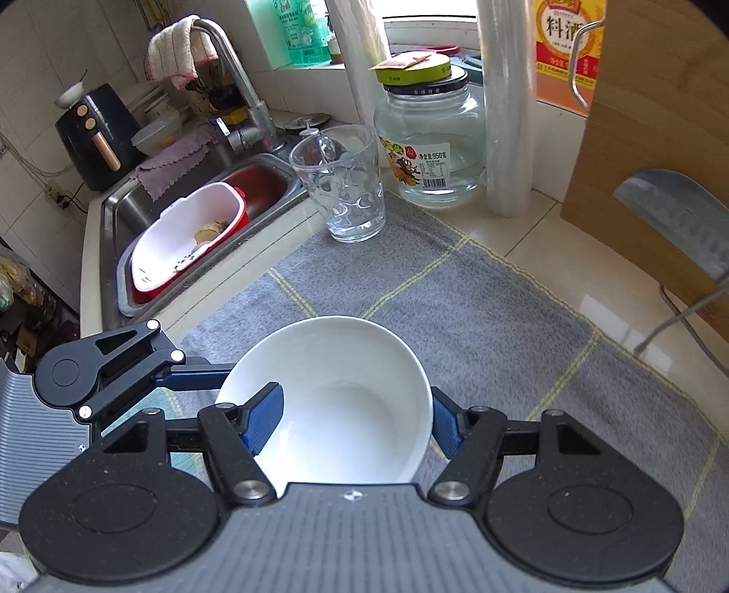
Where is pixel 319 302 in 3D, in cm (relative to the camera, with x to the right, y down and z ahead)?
(-2.9, -0.8, 29.9)

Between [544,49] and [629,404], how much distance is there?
0.989ft

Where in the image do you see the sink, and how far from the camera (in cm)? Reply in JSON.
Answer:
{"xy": [114, 219], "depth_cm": 65.1}

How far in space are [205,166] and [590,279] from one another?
35.02 inches

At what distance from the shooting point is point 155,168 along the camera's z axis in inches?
29.55

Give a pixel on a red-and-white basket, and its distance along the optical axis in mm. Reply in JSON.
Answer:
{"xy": [182, 242], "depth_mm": 532}

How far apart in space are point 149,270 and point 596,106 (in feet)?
1.936

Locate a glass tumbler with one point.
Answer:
(340, 183)

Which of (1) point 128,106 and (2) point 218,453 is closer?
(2) point 218,453

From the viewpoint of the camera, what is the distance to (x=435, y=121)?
0.874 ft

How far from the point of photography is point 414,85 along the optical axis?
0.248 m

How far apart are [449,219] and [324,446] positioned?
0.848ft

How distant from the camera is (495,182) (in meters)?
0.292

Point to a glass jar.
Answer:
(428,137)

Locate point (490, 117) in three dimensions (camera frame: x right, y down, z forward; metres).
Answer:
(0.121, -0.169, 0.244)

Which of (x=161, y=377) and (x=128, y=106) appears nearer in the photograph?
(x=161, y=377)

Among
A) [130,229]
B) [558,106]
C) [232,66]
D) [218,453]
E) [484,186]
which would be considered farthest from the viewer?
[130,229]

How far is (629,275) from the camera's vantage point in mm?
231

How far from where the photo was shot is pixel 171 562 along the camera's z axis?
3.5 cm

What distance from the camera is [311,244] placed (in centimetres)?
34.9

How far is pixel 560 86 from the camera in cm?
21.3
